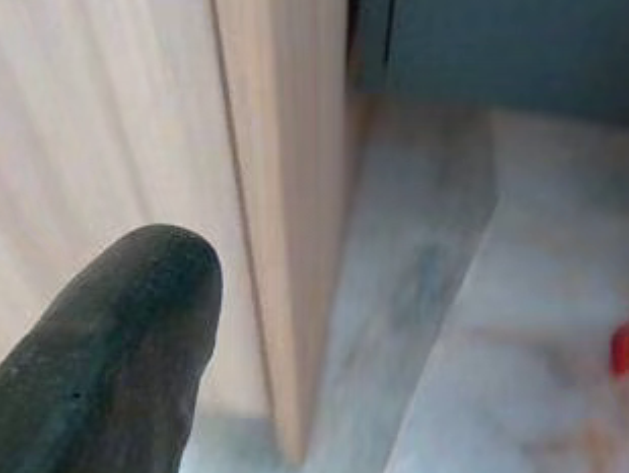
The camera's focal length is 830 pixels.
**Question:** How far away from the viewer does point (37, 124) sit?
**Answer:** Roughly 292 millimeters.

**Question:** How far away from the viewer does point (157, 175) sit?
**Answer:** Roughly 304 millimeters.

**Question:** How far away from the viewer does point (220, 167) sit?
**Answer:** Roughly 292 millimeters.

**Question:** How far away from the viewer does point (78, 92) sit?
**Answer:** Roughly 273 millimeters.

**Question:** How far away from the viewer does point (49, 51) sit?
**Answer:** Roughly 260 millimeters.

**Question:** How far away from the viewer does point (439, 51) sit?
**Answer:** Roughly 453 millimeters.

